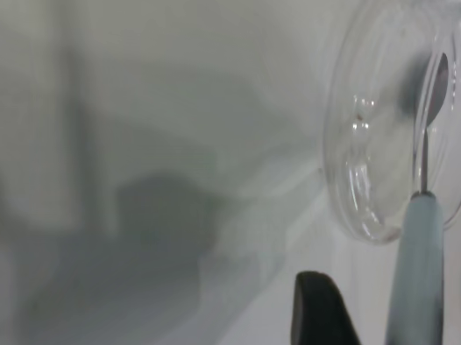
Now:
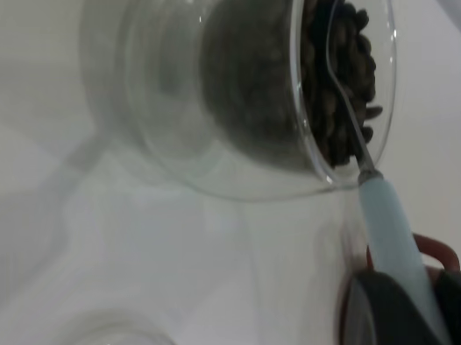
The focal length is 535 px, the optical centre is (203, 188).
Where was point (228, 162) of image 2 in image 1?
out of view
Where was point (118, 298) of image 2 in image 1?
[429, 16]
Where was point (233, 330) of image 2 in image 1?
[453, 162]
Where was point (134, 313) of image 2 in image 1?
[429, 47]
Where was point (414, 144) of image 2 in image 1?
out of view
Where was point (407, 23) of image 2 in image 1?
out of view
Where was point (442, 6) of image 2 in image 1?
out of view
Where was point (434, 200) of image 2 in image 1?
out of view
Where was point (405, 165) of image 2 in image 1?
out of view
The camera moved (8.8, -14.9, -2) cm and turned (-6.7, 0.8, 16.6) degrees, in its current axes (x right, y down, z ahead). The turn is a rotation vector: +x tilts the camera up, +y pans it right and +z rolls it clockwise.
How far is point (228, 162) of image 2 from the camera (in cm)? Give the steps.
In image 1: out of view, so can't triangulate
Depth by eye: about 26.4 cm
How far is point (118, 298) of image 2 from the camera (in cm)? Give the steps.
In image 1: (429, 16)
Lens distortion: small
Without the rotation = (429, 16) rotated by (6.7, -0.8, -16.6) degrees = (362, -115)
Shift in y = -115 - 298 = -413 px
Pixels from centre = -115 - 188 = -303 px
Depth = (focal length * move down - pixels from centre * move ahead) / shift = (535 * (-14.9) - (-303) * (-2)) / (-413) = (-7971.5 - 606) / (-413) = -8577.5 / (-413) = 20.8 cm
